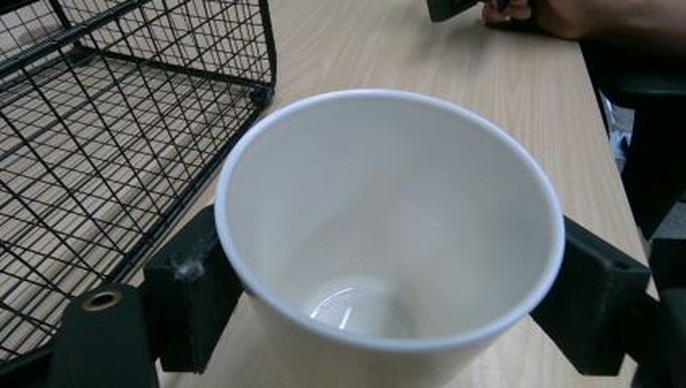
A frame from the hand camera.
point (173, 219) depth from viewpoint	19.3 cm
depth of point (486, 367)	14.4 cm
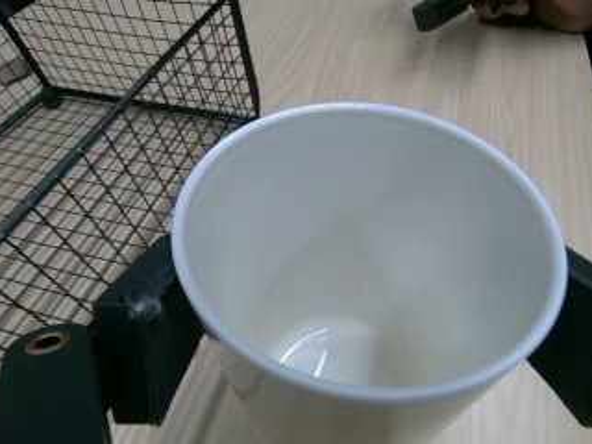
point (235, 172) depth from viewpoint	8.3 cm
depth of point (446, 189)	8.7 cm
